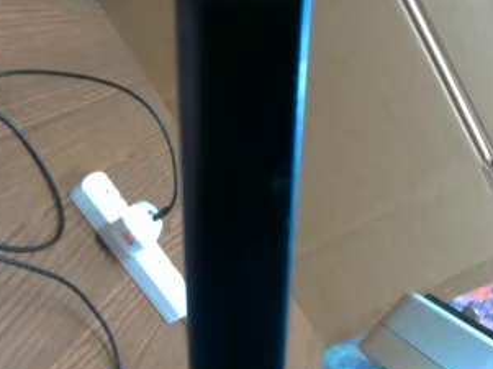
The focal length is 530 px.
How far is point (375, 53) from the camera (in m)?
0.885
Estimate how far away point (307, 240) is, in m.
1.029
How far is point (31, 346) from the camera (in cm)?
47.9
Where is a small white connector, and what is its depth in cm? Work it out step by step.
Pixel: (126, 227)
Opposite edges: (119, 259), (161, 226)
Apparent span = √((161 − 119)² + (259 − 226)²) = 53 px
True span ≈ 6.5 cm
Distance = focal length × true span / apparent span = 530 × 6.5 / 53 = 65.0 cm
